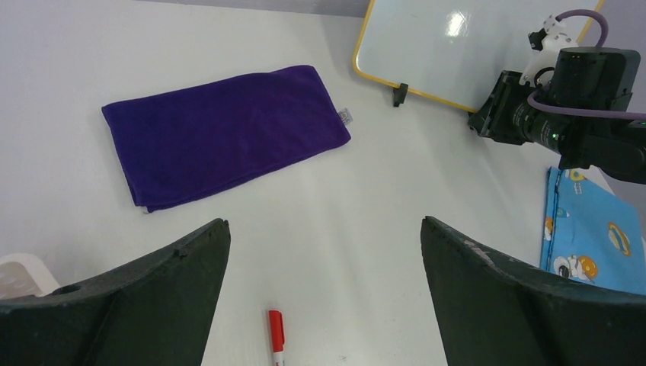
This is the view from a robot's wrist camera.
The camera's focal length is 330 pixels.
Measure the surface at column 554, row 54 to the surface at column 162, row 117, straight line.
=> Roughly 50.9 cm in a straight line.
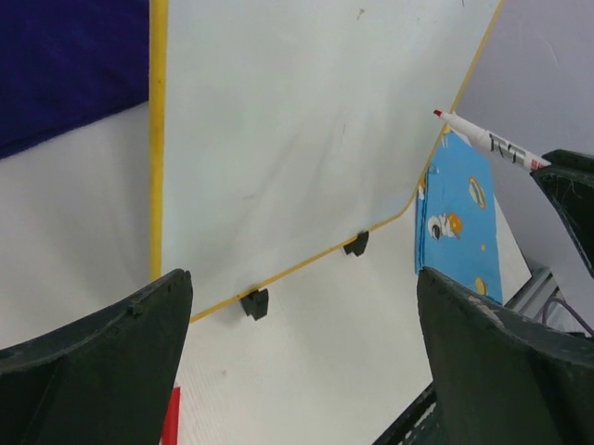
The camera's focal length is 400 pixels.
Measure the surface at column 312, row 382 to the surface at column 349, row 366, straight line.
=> Roughly 5.2 cm in a straight line.
